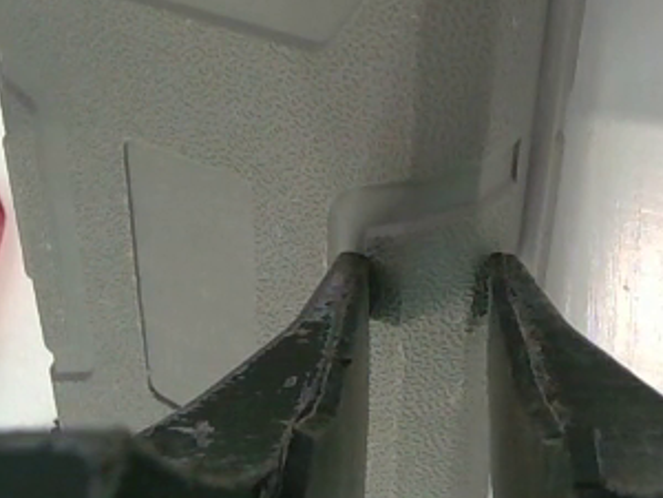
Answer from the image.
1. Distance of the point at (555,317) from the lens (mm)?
Around 109 mm.
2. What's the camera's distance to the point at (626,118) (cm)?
That's 15.6 cm.
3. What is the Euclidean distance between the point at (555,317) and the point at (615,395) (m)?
Somewhere around 0.024 m.
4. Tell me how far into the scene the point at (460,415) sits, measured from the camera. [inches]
It's about 6.2 in away.
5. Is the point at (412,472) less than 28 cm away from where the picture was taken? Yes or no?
Yes.
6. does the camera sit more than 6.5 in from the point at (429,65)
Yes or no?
No.
